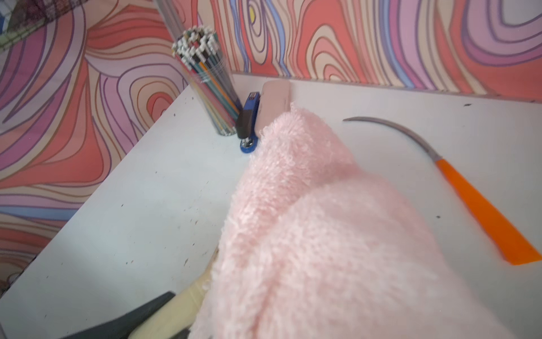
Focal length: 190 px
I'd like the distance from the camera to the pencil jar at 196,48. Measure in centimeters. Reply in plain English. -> Seen from the camera, the pencil jar at 196,48 lies at a depth of 30.6 cm.
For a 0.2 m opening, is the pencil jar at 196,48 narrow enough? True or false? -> true
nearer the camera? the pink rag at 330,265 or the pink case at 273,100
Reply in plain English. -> Looking at the pink rag at 330,265 and the pink case at 273,100, the camera sits closer to the pink rag.
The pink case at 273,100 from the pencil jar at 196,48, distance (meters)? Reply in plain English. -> The estimated distance from the pencil jar at 196,48 to the pink case at 273,100 is 0.185 m.
